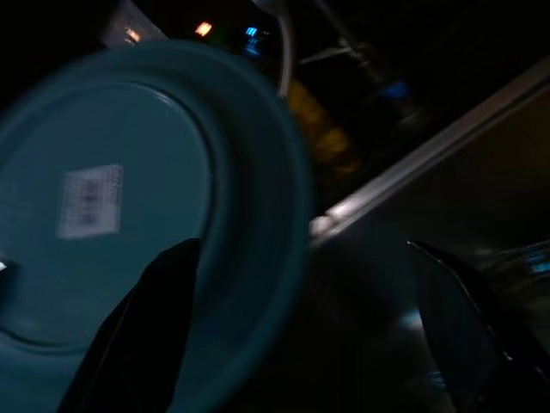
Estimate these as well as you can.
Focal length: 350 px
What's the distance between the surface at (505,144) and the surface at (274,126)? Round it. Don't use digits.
Thirty-two centimetres.
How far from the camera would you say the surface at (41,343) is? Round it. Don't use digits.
Fifteen centimetres.
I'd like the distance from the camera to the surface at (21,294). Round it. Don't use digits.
Sixteen centimetres.
